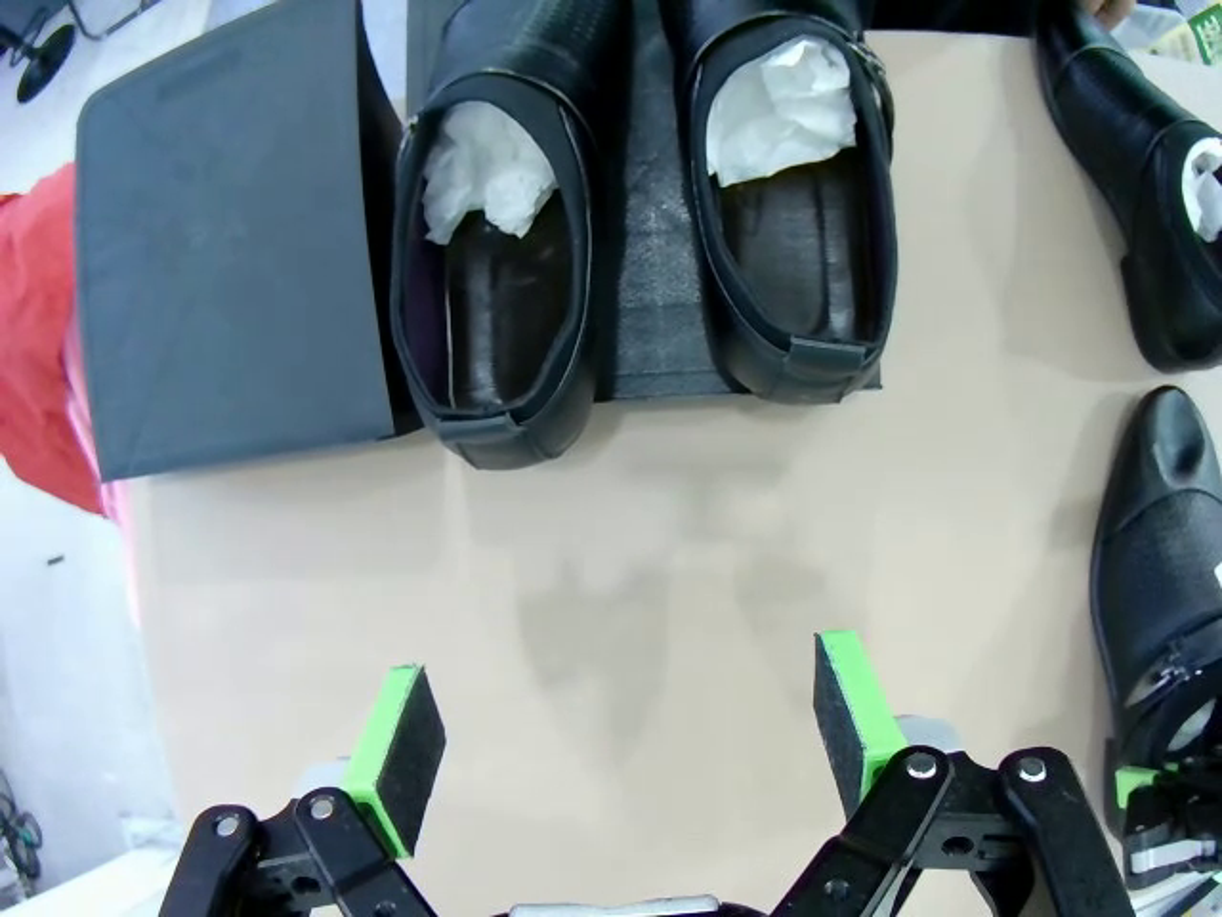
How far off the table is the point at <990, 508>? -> 0.0 inches
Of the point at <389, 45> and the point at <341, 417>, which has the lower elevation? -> The point at <341, 417>
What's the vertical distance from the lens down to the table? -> 14.3 inches
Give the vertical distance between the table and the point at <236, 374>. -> 2.9 inches
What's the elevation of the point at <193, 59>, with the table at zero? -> 4.8 inches
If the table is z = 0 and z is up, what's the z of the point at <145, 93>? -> 4.8 inches
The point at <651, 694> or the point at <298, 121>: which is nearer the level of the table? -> The point at <651, 694>
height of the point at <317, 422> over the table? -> 2.6 inches
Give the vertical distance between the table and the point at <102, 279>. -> 3.6 inches
